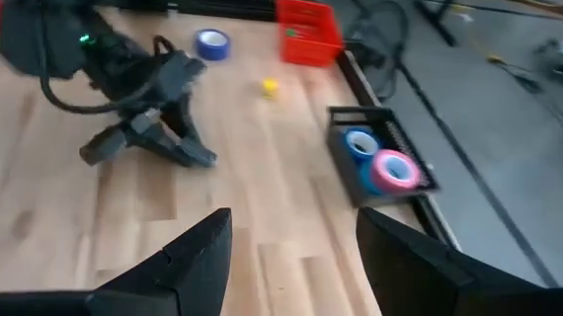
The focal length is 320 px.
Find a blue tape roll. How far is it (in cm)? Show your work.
Position in the image: (210, 39)
Endpoints: (196, 44), (229, 44)
Apparent span = 229 - 196 = 33 px
Actual span ≈ 5.7 cm
Distance from the camera = focal length · actual span / apparent span = 320 · 5.7 / 33 = 55.3 cm
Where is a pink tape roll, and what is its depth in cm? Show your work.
Position in the image: (395, 174)
Endpoints: (370, 171), (419, 171)
Apparent span = 419 - 370 = 49 px
Actual span ≈ 6.5 cm
Distance from the camera = focal length · actual span / apparent span = 320 · 6.5 / 49 = 42.4 cm
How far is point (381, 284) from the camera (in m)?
0.088
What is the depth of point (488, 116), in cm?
227.1
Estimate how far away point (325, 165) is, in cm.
46.6
